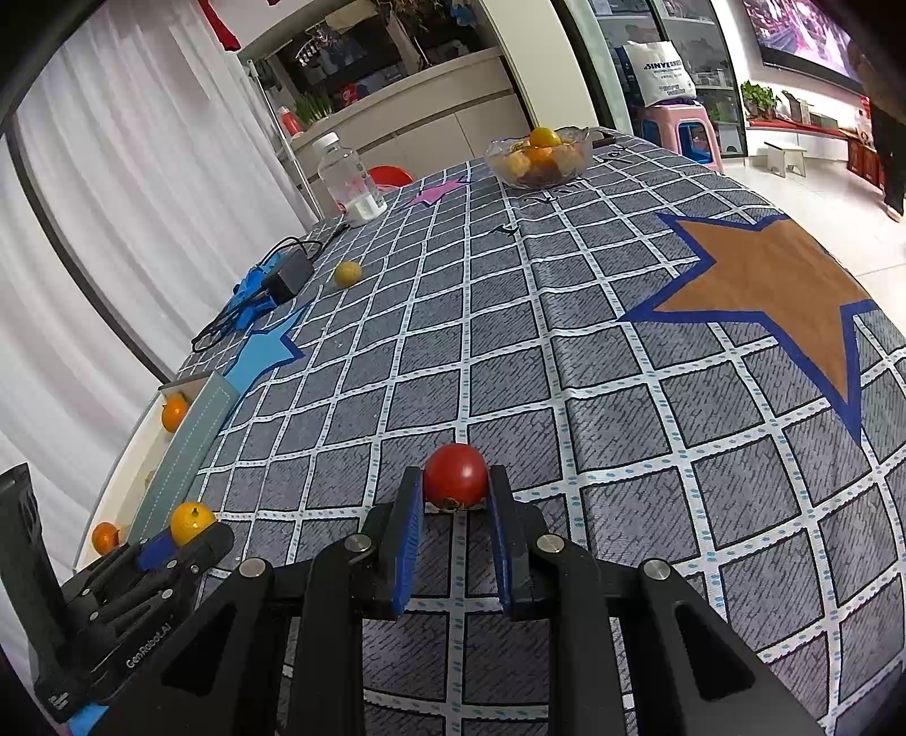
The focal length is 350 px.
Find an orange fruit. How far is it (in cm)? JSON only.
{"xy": [193, 517], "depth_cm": 14.9}
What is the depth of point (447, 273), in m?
0.255
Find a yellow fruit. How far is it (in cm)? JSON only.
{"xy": [542, 136], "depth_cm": 30.6}
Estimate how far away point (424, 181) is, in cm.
54.1
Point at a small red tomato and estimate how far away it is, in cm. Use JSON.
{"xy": [454, 469], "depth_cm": 11.0}
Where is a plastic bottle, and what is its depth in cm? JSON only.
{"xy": [341, 170], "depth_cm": 42.7}
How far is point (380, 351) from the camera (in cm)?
21.8
